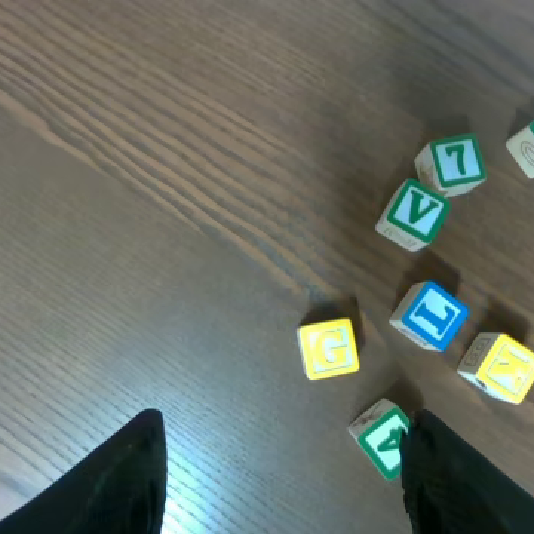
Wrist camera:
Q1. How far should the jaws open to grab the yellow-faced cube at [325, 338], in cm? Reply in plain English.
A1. It's about 3.1 cm across.

